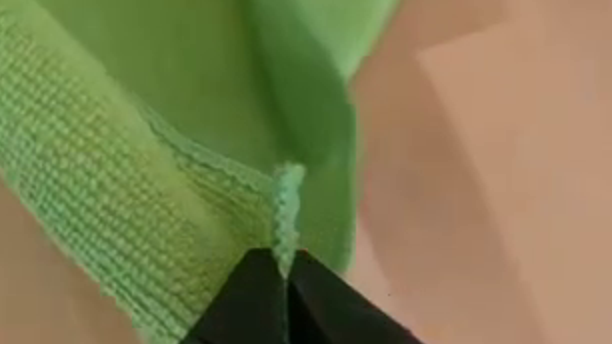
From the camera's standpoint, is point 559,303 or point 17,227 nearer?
point 17,227

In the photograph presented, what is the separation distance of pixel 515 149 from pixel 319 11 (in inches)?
3.41

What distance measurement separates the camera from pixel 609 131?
259mm

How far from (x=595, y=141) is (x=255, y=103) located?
0.130 metres

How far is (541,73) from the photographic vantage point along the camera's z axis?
257mm

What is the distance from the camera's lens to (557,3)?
26.7 cm

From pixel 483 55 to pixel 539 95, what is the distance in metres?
0.026

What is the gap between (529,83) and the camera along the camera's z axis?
10.00 inches

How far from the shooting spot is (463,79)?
246mm

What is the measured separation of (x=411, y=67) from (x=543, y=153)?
0.058 m

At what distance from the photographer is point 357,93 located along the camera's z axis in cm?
23.2

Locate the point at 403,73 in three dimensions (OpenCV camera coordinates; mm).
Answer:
(34, -35, 239)

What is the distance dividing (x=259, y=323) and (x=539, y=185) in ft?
0.623

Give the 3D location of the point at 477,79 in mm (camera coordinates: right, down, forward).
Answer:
(61, -34, 248)

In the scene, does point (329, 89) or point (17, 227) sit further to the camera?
point (329, 89)

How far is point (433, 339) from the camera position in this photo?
21.9 cm

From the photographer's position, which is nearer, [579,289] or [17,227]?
[17,227]

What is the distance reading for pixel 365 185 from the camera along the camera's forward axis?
224mm

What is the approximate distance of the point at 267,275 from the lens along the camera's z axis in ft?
0.303

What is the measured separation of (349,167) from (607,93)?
0.114m

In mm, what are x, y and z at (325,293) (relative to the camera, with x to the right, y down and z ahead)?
(2, 16, 88)
